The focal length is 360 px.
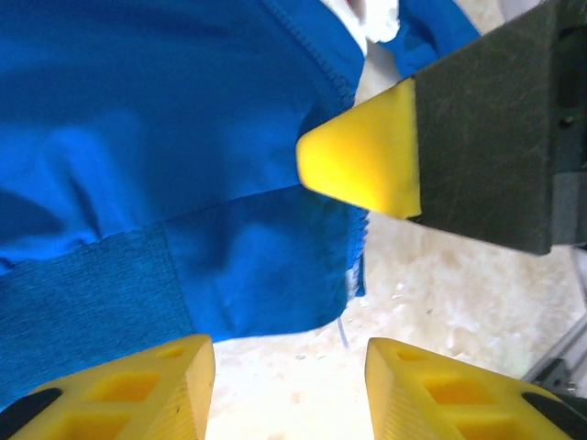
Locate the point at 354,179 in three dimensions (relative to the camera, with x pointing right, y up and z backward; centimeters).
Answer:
(1.8, 1.2, -9.7)

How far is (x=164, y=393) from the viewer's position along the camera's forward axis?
0.064m

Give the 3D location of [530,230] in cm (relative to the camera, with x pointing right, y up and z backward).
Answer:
(5.8, -0.2, -8.5)

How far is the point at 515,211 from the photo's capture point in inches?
3.34

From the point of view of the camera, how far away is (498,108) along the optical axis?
80 millimetres

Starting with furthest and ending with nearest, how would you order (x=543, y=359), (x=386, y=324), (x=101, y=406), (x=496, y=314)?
(x=543, y=359), (x=496, y=314), (x=386, y=324), (x=101, y=406)

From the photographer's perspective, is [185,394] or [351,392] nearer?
[185,394]

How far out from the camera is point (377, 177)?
3.61 inches

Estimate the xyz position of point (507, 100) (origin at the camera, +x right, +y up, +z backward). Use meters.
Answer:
(0.049, 0.027, -0.080)

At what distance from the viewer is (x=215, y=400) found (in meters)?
0.197

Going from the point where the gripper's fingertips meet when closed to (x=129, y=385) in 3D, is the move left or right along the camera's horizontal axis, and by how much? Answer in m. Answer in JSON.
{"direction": "left", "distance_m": 0.033}

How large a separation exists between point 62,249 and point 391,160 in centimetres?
14.0

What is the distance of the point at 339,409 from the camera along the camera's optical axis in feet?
0.798

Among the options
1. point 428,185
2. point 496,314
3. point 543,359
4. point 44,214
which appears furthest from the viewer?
point 543,359

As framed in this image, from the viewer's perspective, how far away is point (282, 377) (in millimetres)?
223

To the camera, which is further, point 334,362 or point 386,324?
point 386,324

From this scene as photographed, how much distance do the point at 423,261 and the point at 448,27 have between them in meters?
0.241

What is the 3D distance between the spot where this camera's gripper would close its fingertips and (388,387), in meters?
0.026

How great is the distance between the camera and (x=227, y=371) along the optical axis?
20.4cm

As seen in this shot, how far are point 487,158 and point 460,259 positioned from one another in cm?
31.7

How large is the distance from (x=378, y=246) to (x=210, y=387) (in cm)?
22.6

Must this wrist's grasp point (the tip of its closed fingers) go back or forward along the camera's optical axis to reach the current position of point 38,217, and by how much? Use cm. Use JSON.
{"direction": "forward", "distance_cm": 5.3}

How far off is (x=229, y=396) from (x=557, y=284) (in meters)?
0.506

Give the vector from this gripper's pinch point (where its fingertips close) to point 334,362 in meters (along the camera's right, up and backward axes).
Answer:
(0.032, -0.062, -0.155)

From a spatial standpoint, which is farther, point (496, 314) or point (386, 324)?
point (496, 314)

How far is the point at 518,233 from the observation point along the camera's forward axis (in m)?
0.086

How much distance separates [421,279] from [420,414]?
0.280m
